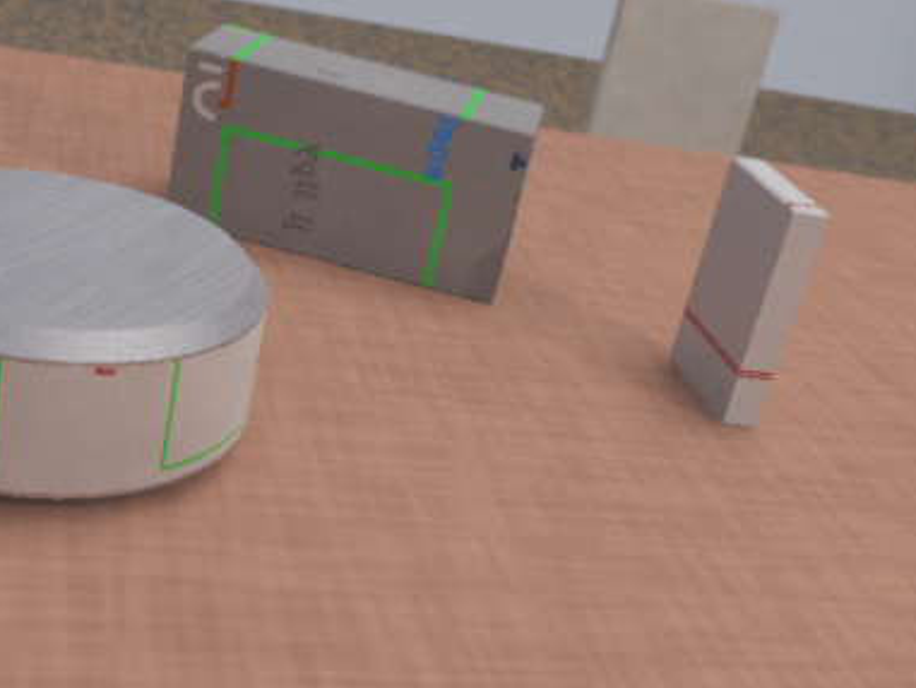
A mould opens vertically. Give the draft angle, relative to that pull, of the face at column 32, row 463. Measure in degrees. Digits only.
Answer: 0
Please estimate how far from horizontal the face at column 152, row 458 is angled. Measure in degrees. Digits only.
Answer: 90
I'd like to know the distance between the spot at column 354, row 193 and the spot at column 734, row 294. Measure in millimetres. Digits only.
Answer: 103
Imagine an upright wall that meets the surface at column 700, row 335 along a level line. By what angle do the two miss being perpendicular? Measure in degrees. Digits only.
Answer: 90
